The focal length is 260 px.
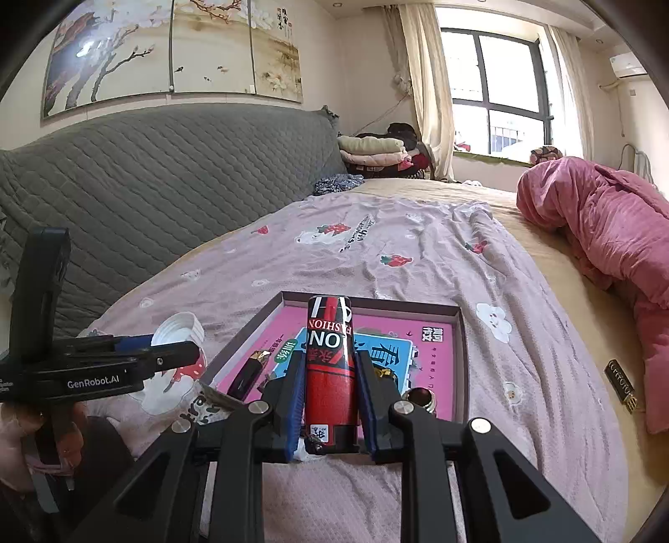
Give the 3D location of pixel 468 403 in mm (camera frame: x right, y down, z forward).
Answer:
(133, 109, 209)

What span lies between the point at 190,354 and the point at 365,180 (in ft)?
5.91

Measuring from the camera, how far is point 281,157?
3.847ft

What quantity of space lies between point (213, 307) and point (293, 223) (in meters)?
0.49

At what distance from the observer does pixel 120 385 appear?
0.10 meters

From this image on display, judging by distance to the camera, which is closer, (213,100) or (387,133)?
(213,100)

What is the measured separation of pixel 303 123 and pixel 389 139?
28.24 inches

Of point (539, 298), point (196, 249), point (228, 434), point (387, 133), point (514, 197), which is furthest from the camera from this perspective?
point (387, 133)

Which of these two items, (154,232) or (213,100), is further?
(213,100)

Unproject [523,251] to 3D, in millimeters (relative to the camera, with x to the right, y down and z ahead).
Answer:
(532, -114, 563)

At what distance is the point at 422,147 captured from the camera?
7.022 feet

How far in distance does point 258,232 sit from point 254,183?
364mm

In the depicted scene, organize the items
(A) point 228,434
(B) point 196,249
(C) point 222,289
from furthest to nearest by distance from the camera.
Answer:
(B) point 196,249 → (C) point 222,289 → (A) point 228,434

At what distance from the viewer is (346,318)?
4.96 inches

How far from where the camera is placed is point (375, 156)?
5.677 ft

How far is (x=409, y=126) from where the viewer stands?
224.5 cm

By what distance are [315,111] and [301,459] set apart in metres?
2.11

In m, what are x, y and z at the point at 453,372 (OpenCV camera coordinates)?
(0.148, 0.098, 0.277)

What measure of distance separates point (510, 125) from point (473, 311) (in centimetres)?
362.4

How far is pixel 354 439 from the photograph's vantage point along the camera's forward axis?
9.6cm

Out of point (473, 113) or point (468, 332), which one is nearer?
point (468, 332)

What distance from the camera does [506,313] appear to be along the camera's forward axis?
1.227 feet

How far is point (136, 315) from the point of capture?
0.43 m
